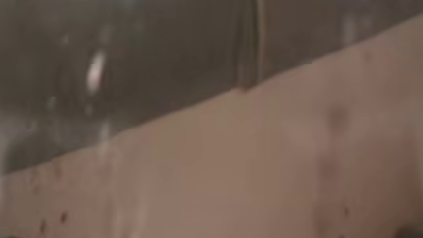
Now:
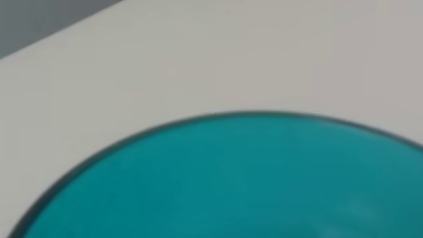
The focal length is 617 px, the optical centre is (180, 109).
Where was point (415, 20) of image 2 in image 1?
out of view
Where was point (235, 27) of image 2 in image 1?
out of view
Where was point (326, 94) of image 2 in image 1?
out of view
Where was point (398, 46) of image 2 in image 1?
out of view
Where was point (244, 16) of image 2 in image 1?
out of view
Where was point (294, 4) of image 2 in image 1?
out of view
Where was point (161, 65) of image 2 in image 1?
out of view
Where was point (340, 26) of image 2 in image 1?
out of view
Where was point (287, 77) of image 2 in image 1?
out of view
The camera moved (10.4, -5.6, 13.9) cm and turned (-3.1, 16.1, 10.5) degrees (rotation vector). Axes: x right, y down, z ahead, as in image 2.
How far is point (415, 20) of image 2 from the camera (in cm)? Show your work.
Match in image 1: out of view, so can't triangulate
Estimated depth ≈ 33.6 cm
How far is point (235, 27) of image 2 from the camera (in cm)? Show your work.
Match in image 1: out of view, so can't triangulate
Estimated depth ≈ 32.4 cm
